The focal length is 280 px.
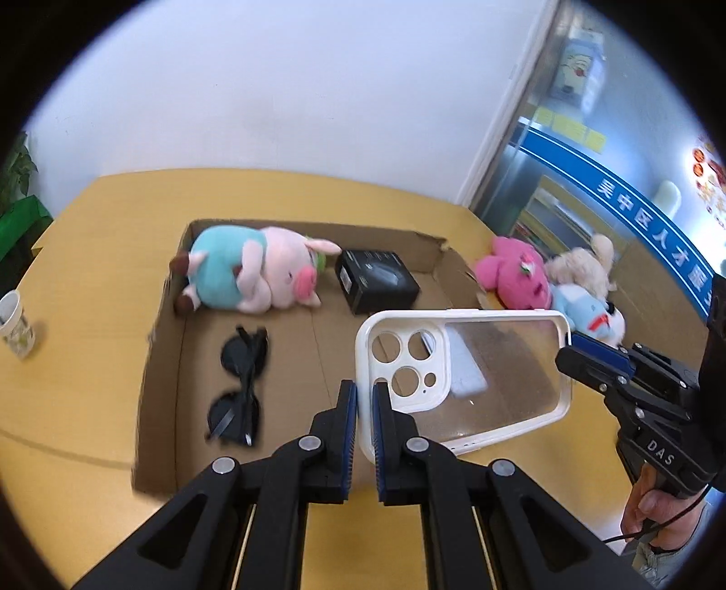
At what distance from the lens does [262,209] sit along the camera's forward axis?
545 mm

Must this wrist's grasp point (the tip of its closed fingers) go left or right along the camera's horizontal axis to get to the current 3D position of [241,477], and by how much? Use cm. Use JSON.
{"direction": "left", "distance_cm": 3.5}

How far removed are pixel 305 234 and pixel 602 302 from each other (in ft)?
2.203

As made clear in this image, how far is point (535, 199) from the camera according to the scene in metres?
0.801

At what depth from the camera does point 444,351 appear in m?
0.146

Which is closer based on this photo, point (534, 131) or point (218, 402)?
point (218, 402)

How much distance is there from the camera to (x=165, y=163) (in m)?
0.573

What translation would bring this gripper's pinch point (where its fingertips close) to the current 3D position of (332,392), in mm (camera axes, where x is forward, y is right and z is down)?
(172, -35, 51)

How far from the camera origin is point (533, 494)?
0.052 meters

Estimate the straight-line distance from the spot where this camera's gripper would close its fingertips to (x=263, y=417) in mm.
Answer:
176

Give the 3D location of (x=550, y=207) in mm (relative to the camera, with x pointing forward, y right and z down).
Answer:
(749, 634, -369)

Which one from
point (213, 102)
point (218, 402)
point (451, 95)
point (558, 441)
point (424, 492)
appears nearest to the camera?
point (424, 492)

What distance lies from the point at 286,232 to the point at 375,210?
1.424ft

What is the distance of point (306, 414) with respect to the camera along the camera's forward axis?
0.274m

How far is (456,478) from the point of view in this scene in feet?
0.204

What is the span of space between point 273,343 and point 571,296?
0.628 m

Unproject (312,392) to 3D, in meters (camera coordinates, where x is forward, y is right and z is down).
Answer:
(0.294, -0.057, 0.084)

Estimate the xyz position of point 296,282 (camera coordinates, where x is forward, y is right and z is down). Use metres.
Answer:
(0.323, -0.080, -0.038)

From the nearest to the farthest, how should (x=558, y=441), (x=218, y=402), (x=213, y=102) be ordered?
(x=218, y=402)
(x=558, y=441)
(x=213, y=102)

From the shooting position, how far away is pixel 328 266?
44.7 centimetres

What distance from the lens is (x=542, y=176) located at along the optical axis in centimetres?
74.9

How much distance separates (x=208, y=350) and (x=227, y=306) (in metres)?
0.060

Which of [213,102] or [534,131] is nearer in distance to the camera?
[213,102]

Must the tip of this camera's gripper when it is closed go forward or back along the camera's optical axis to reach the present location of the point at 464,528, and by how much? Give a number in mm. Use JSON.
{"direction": "back", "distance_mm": 85}

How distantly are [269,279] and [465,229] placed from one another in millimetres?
723

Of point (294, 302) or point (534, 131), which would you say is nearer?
point (294, 302)

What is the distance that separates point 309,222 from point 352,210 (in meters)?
0.303
